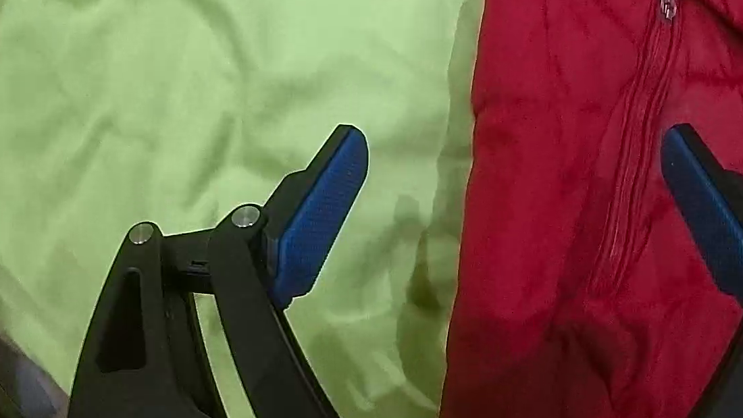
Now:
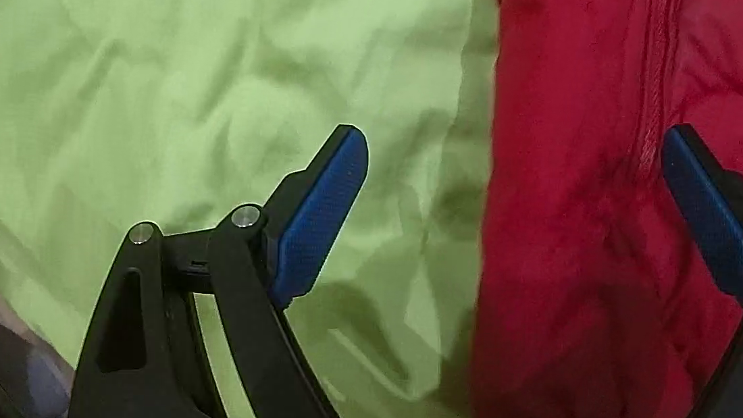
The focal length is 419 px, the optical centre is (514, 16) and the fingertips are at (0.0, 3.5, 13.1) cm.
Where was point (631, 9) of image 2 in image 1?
[607, 124]
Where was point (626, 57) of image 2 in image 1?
[597, 178]
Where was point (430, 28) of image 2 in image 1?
[407, 137]
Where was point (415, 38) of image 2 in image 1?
[392, 147]
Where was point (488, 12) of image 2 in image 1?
[464, 120]
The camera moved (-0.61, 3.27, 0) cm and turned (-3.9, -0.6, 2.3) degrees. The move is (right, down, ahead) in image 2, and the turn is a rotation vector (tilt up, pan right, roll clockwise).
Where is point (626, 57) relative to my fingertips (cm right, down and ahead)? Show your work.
Same point in image 1: (597, 178)
Lens distortion: too large to triangulate
Depth ≈ 14.2 cm
Right of the camera = (x - centre x) · depth / focal length = (626 - 514) · 14.2 / 419 = 3.8 cm
Down from the camera = (y - centre y) · depth / focal length = (57 - 16) · 14.2 / 419 = 1.4 cm
Offset = (right, down, depth) - fingertips = (3.8, 1.4, 14.2) - (0.0, 3.5, 13.1) = (3.8, -2.1, 1.1) cm
Would closing now pinch that exact spot? no
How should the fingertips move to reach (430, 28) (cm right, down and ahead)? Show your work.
Same point in image 1: (407, 137)
Lens distortion: small
Corrected for the turn = (407, 137) rotated by (3.9, 0.6, -2.3) degrees = (418, 110)
Parallax in y = 110 - 28 = 82 px
Pixels from centre = 110 - 16 = 94 px
Depth = (focal length · move down - pixels from centre · move ahead) / parallax = (419 · 3.27 - 94 · 0) / 82 = (1370.13 - 0) / 82 = 1370.13 / 82 = 16.7 cm
Right of the camera = (x - centre x) · depth / focal length = (430 - 514) · 16.7 / 419 = -3.3 cm
Down from the camera = (y - centre y) · depth / focal length = (28 - 16) · 16.7 / 419 = 0.5 cm
Offset = (right, down, depth) - fingertips = (-3.3, 0.5, 16.7) - (0.0, 3.5, 13.1) = (-3.3, -3.0, 3.6) cm
Would closing now pinch that exact spot? no
